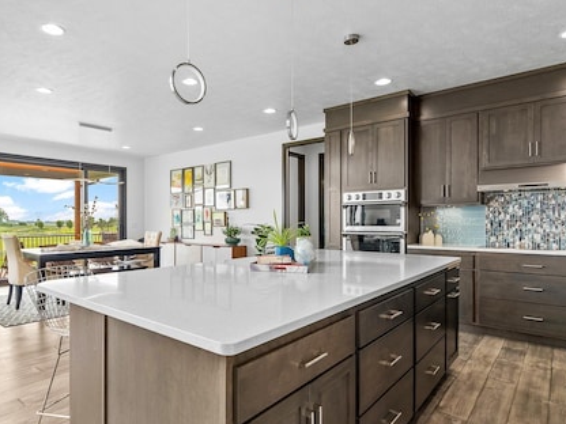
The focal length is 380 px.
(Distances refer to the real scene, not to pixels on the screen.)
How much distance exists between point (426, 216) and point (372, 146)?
1.11 m

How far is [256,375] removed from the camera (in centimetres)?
97

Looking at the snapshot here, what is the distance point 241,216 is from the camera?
690cm

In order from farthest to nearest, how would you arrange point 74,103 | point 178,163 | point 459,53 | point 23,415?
1. point 178,163
2. point 74,103
3. point 459,53
4. point 23,415

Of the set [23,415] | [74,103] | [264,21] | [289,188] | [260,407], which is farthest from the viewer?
[289,188]

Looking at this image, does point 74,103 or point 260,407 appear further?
point 74,103

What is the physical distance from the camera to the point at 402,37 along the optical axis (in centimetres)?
330

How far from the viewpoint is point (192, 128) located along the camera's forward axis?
19.7 ft

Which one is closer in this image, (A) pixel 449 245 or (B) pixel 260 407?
(B) pixel 260 407

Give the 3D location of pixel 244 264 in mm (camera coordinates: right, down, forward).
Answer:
(-266, 348, 2452)

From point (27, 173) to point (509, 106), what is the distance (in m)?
7.46

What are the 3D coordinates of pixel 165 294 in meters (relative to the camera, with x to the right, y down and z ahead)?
(-0.47, 0.33, 1.42)

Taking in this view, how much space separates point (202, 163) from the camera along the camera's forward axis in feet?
24.6

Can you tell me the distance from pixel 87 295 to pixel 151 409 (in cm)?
51

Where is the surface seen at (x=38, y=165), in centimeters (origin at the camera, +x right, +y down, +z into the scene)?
(-471, -91, 668)

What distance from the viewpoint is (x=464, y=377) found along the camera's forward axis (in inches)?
119

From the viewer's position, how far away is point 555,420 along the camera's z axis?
242 centimetres

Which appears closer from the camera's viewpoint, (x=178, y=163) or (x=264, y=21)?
(x=264, y=21)

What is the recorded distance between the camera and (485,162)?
443cm

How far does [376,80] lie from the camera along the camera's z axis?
14.0ft

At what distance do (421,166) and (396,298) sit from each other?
10.7ft

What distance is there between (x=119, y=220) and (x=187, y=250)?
226 centimetres

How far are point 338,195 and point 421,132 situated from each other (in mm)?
1187
